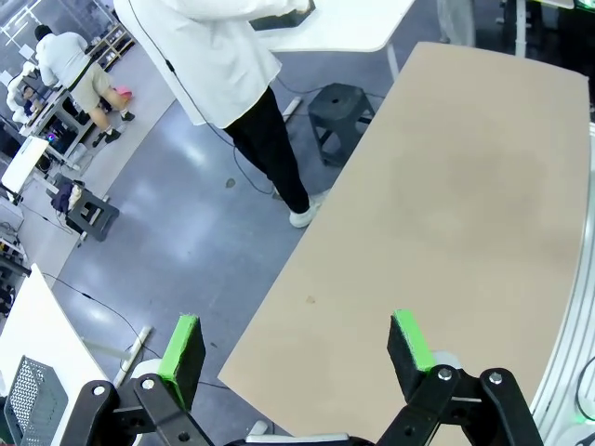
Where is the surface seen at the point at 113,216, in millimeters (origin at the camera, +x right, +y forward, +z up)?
(-1663, 2786, 127)

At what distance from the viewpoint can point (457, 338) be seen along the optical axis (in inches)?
21.74

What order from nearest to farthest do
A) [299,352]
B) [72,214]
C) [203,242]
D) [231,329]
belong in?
[299,352], [231,329], [203,242], [72,214]

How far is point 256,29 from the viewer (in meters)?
1.514

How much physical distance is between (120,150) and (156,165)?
38.45 inches

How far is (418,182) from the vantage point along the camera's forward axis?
0.741m

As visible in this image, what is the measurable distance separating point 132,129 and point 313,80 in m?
2.306

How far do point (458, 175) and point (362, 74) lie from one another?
200.0cm

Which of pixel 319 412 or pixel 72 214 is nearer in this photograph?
pixel 319 412

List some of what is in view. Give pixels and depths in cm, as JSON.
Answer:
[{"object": "black stool", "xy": [339, 103], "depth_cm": 168.2}]

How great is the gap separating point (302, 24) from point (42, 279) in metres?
1.671

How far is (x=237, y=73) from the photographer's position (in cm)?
106.0

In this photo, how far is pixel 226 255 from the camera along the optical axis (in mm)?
2043

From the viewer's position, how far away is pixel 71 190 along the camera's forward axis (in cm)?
241.4

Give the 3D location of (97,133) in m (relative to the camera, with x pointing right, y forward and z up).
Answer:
(-2.793, 4.051, 1.360)

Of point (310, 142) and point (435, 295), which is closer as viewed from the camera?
point (435, 295)

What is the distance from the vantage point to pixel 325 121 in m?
1.695

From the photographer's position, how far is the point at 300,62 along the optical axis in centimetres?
277.2
